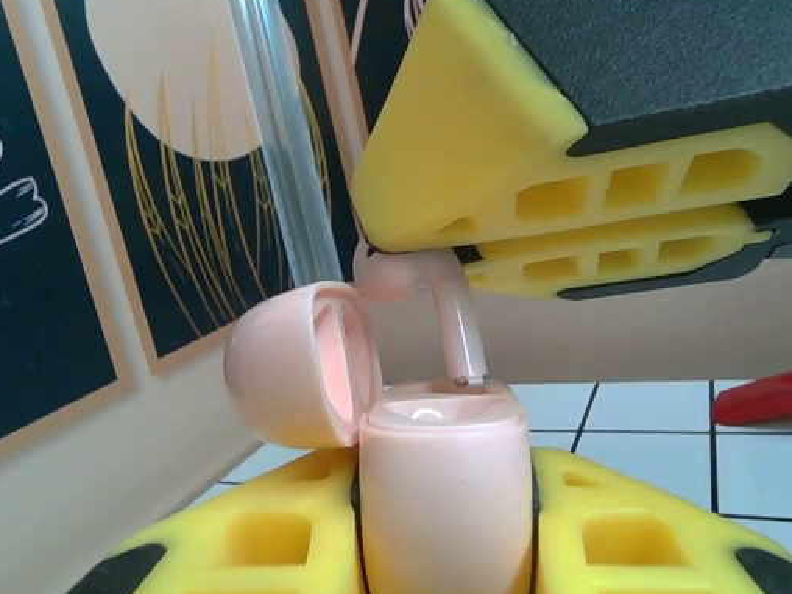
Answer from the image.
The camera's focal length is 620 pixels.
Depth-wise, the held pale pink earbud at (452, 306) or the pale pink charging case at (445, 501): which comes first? pale pink charging case
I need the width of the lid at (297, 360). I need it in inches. 0.9
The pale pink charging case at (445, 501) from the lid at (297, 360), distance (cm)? 2.5
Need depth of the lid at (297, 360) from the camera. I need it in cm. 7.6
